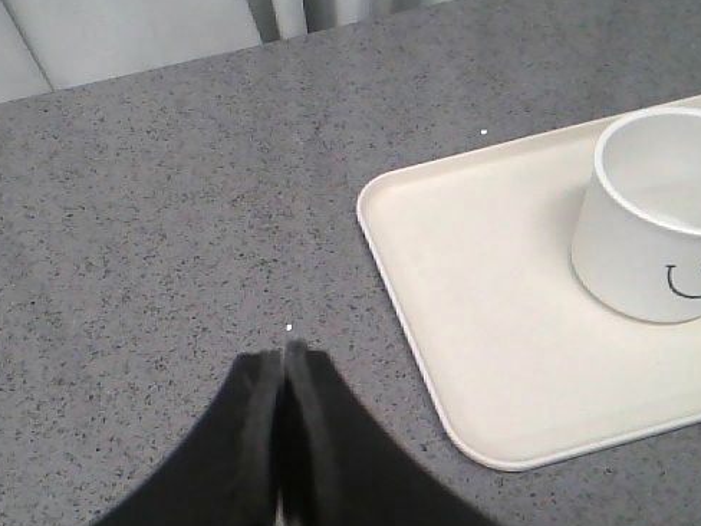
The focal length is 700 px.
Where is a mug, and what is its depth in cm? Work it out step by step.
Location: (655, 249)
Edges: (655, 108), (655, 321)
Span in pixels = 321 - 108 = 213 px
Physical span ≈ 11.7 cm
Distance from the camera = focal length · physical span / span in pixels = 700 · 11.7 / 213 = 38.5 cm
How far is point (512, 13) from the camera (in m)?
0.618
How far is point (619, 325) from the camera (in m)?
0.408
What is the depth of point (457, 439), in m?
0.368
